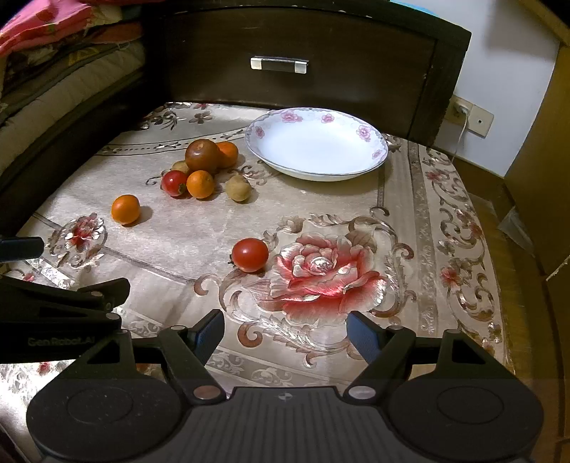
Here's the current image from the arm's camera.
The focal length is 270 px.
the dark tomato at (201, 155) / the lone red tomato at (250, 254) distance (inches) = 5.3
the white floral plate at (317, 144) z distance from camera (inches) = 13.4
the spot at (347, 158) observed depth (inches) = 12.6
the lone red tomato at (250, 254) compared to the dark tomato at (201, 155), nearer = lone red tomato
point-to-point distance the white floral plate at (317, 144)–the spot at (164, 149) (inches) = 8.7
